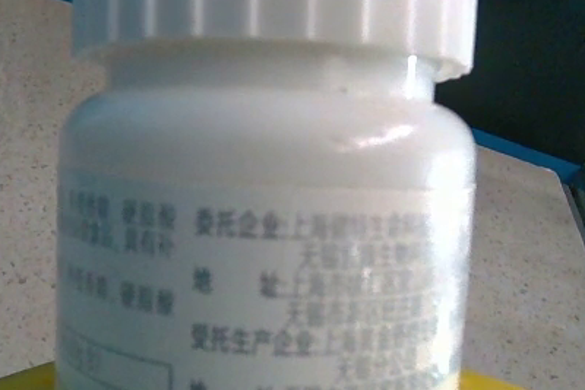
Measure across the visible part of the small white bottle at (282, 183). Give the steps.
True size ≈ 4.4 cm
Edge pixels: (59, 179), (472, 187)
Size in pixels = √((472 - 59)² + (187 - 179)²) = 413 px
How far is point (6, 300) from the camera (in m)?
0.305
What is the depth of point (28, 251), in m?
0.336
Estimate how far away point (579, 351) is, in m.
0.377
